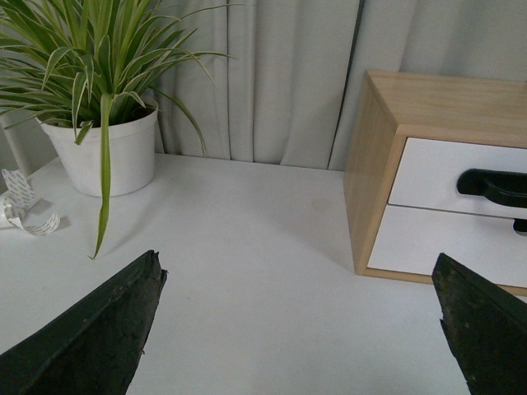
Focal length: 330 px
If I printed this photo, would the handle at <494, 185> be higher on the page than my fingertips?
Yes.
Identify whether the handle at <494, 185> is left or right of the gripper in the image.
Right, that's it.
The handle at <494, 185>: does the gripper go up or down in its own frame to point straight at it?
Move down.
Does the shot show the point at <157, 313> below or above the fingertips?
The point at <157, 313> appears below the fingertips in the shot.
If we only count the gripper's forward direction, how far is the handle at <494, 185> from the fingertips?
21.2 cm ahead.
